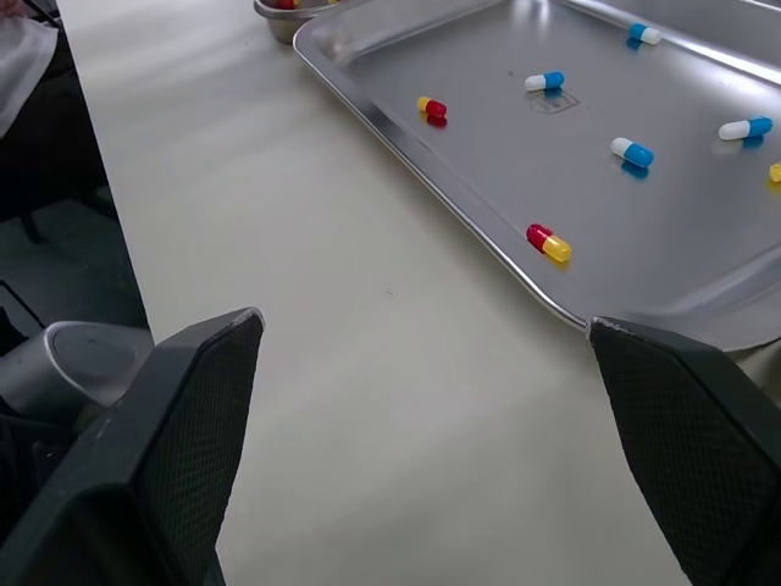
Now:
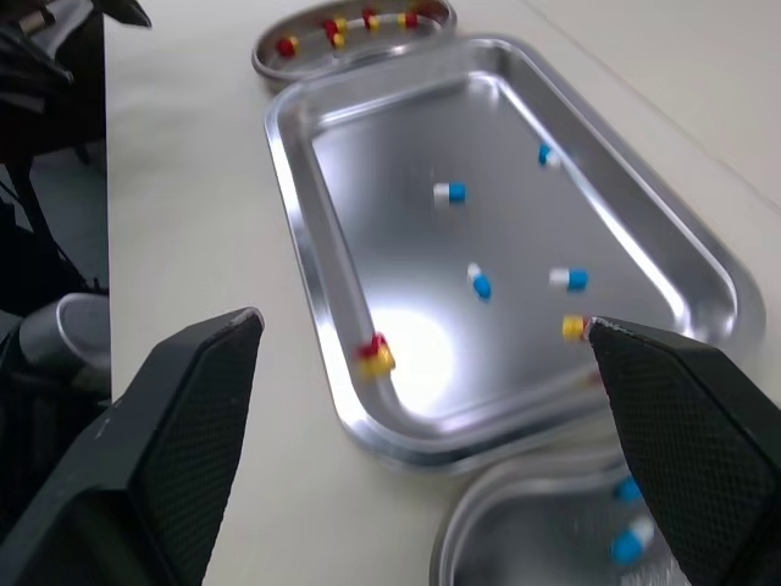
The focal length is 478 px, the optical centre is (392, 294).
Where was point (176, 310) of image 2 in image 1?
[234, 260]
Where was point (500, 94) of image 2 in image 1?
[554, 4]
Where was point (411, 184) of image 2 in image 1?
[493, 88]
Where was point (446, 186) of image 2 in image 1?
[539, 76]
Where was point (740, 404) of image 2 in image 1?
on the gripper
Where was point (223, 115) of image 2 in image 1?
[234, 72]
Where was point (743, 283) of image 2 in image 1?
out of view
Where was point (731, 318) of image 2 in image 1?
out of view
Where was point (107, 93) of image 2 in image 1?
[85, 79]
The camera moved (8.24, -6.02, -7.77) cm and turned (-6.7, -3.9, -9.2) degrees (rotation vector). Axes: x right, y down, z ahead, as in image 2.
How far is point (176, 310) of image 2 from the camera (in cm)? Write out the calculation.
In image 1: (234, 260)
Lens distortion: small
Without the rotation = (234, 260) rotated by (6.7, 3.9, 9.2) degrees = (279, 182)
Disparity in y = 182 - 310 = -128 px
Pixels from centre = 182 - 294 = -112 px
Depth = (focal length * move down - pixels from centre * move ahead) / disparity = (478 * (-6.02) - (-112) * (-7.77)) / (-128) = (-2877.56 - 870.24) / (-128) = -3747.8 / (-128) = 29.3 cm
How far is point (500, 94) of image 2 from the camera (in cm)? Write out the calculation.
In image 1: (554, 4)
Lens distortion: small
Without the rotation = (554, 4) rotated by (6.7, 3.9, 9.2) degrees = (661, -52)
Disparity in x = 661 - 500 = 161 px
Pixels from centre = 661 - 392 = 269 px
Depth = (focal length * move right - pixels from centre * move ahead) / disparity = (478 * 8.24 - 269 * (-7.77)) / 161 = (3938.72 - (-2090.13)) / 161 = 6028.85 / 161 = 37.4 cm
